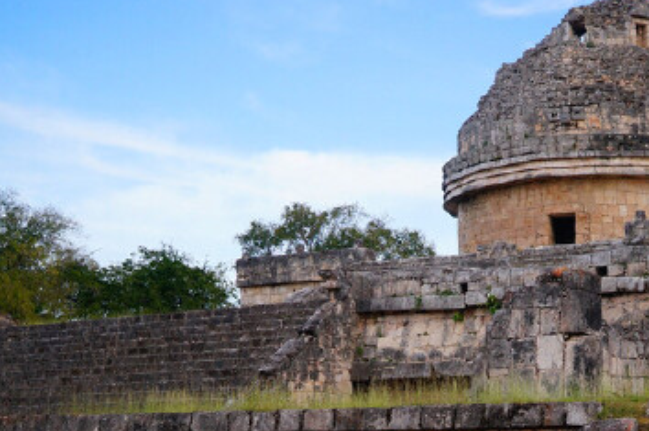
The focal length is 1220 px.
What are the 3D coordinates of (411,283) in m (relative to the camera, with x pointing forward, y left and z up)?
(16.65, -1.19, -0.93)

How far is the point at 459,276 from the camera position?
16360 millimetres

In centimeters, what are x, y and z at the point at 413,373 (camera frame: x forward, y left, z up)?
(1593, -117, -207)

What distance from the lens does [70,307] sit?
34938mm

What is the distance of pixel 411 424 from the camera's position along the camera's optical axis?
9320mm

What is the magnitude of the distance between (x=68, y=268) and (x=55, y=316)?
4057mm

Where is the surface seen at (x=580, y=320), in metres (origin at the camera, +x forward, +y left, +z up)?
(12.09, -2.56, -1.05)

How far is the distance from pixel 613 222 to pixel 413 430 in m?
11.7

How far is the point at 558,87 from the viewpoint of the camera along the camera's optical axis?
20.9 m

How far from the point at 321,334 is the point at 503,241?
449 cm

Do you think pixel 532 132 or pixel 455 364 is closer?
pixel 455 364

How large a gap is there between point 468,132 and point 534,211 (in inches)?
80.3

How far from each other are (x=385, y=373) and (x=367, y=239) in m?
25.5

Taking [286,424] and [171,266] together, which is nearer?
[286,424]

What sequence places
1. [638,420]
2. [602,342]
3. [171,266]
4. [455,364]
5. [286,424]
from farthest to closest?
[171,266]
[455,364]
[602,342]
[286,424]
[638,420]

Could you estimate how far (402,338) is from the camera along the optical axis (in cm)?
1652

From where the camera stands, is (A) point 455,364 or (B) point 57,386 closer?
(A) point 455,364

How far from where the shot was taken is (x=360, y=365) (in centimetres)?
1662

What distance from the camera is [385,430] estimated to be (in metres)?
9.48

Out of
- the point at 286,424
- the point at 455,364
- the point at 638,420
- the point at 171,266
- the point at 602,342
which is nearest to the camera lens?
the point at 638,420

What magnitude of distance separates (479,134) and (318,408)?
39.3 feet

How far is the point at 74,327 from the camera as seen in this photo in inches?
817

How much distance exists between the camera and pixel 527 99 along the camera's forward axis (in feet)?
69.0
